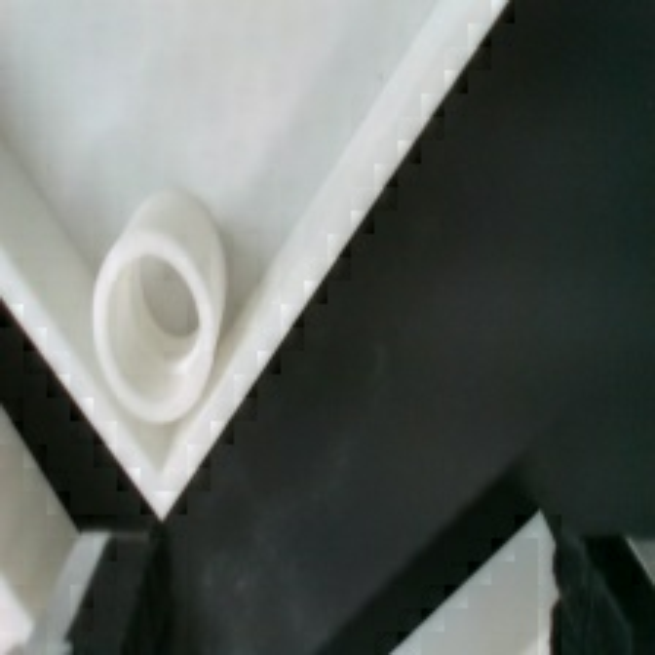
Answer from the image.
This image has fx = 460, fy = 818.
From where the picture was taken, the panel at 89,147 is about 14.1 centimeters away.
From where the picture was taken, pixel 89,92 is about 13.8 centimeters away.
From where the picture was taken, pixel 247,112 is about 14.2 centimeters away.
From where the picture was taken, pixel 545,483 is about 18.4 centimeters away.
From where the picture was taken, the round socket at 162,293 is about 15.1 centimeters away.
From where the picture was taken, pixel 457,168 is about 15.4 centimeters away.
